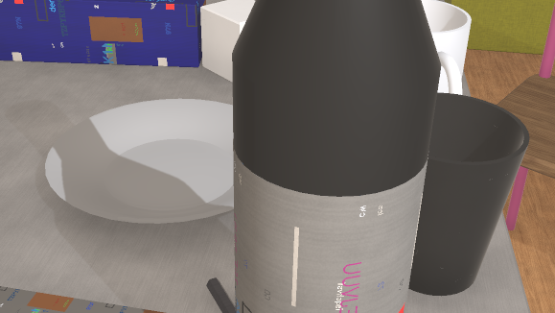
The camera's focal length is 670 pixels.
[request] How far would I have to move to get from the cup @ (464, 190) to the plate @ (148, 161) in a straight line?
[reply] approximately 10.2 inches
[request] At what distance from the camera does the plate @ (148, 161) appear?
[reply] approximately 20.5 inches
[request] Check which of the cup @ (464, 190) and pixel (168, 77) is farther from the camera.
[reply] pixel (168, 77)
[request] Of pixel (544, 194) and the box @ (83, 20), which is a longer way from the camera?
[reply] pixel (544, 194)
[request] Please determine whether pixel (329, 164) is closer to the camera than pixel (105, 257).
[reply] yes
